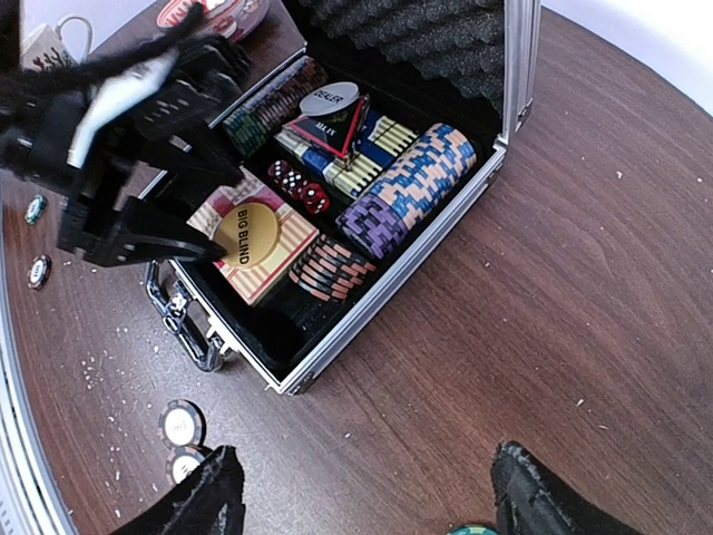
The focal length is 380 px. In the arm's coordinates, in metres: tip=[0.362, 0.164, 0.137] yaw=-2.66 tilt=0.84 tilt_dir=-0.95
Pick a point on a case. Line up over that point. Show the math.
Case: pixel (402, 271)
Spot straight below the gripper: (400, 442)
Gap right in the image ≈ 0.007 m
Gap up in the image ≈ 0.098 m
Image right, in the arm's axes = (cos(yaw), sin(yaw)) = (cos(-2.66), sin(-2.66)) = (-0.886, -0.463)
Image up, in the arm's axes = (-sin(yaw), cos(yaw)) = (0.463, -0.886)
Move = gap right * image right + gap up * image up = 0.007 * (-0.886, -0.463) + 0.098 * (0.463, -0.886) = (0.039, -0.090) m
New position = tip + move = (0.362, 0.164) + (0.039, -0.090) = (0.401, 0.074) m
Distance to move = sqrt(0.039^2 + (-0.090)^2) = 0.098 m
Lined up before moving (within 0.02 m)? 0.098 >= 0.02, so no
